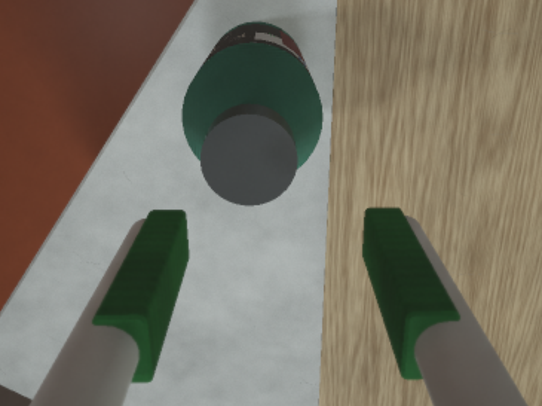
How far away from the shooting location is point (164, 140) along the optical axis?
0.318 m

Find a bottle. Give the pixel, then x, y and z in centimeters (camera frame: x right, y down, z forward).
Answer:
[253, 134], at (-0.5, -2.1, 15.4)

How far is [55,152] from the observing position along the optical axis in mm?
1123

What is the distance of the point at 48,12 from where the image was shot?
39.35 inches

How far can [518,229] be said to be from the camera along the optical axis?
0.344m

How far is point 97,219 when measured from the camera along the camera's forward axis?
0.340 m

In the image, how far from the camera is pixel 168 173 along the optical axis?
327 millimetres

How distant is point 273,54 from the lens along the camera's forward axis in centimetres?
18.9

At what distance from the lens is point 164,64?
11.73 inches
